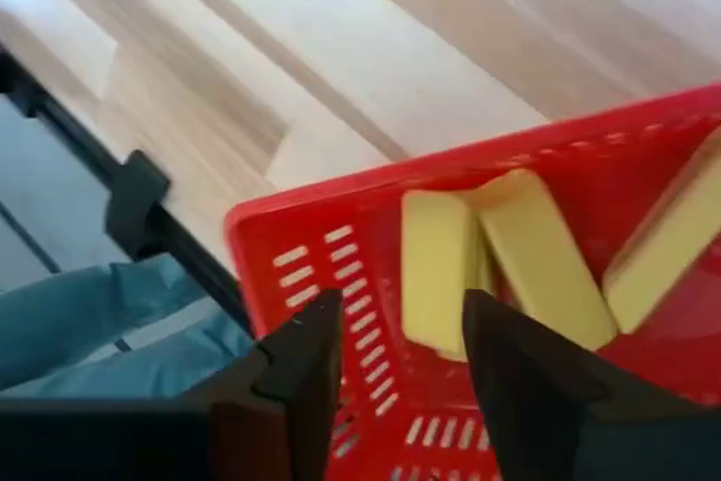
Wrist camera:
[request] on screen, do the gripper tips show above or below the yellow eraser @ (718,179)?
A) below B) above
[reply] A
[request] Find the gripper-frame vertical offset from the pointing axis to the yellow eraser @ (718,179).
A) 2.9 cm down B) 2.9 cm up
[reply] B
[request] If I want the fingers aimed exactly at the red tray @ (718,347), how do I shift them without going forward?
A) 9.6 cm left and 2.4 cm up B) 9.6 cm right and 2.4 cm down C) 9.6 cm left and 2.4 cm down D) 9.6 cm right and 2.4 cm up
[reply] B
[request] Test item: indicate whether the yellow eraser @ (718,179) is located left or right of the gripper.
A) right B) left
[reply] A
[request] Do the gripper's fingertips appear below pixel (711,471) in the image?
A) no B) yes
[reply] A
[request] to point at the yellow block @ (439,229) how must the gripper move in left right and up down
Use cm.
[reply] 1.3 cm right and 0.8 cm up
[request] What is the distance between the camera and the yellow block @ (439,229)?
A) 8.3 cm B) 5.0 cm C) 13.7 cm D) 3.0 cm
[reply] C
